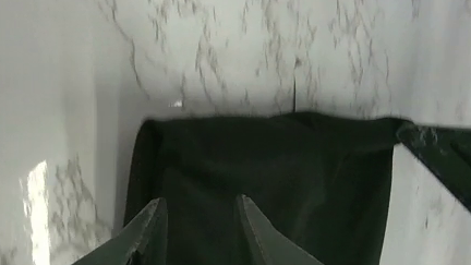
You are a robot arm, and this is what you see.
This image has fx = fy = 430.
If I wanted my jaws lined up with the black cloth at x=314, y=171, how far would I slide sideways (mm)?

right by 72 mm

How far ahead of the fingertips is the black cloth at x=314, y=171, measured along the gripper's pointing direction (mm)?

82 mm

